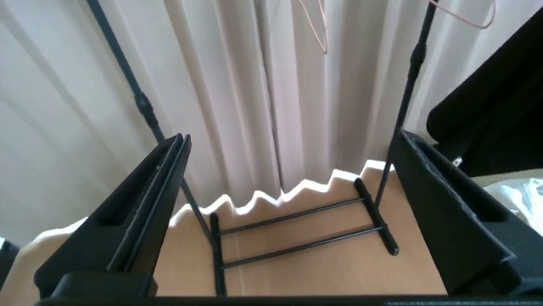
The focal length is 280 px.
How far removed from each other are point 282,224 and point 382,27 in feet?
3.011

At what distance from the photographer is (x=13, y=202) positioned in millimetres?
1203

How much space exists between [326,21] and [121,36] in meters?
0.595

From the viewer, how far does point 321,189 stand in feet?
4.773

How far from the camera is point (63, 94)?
2.805 ft

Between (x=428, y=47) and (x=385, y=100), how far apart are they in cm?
26.9

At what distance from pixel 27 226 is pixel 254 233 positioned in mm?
1097

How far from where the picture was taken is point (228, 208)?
1.439 m

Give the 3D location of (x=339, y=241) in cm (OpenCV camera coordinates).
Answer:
(31.4, 39.5, 124.9)

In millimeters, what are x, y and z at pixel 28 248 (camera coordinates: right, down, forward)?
(-1241, 490, 1428)

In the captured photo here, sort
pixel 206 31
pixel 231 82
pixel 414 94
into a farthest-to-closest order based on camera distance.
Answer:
1. pixel 414 94
2. pixel 231 82
3. pixel 206 31

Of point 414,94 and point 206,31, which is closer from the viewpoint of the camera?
point 206,31

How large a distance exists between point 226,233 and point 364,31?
3.360 feet

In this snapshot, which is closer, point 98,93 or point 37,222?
point 98,93

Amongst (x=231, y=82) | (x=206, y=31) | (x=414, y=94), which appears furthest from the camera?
(x=414, y=94)

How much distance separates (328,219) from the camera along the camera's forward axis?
133.0 centimetres

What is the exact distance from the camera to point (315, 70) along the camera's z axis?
97.3cm

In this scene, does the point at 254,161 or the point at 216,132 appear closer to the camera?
the point at 216,132

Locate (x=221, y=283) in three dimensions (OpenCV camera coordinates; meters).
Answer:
(-0.199, 0.541, 1.161)

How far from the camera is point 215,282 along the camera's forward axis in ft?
3.851

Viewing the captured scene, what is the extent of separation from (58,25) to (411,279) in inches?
56.69

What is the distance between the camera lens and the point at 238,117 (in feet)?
3.561

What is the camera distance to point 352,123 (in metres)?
1.223
